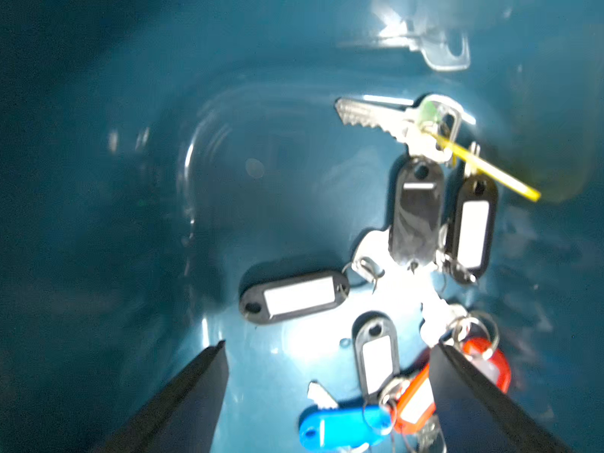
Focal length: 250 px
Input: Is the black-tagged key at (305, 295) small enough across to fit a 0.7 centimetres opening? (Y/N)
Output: N
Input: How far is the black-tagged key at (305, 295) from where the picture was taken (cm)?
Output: 11.3
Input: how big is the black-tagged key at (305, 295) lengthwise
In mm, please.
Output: 50
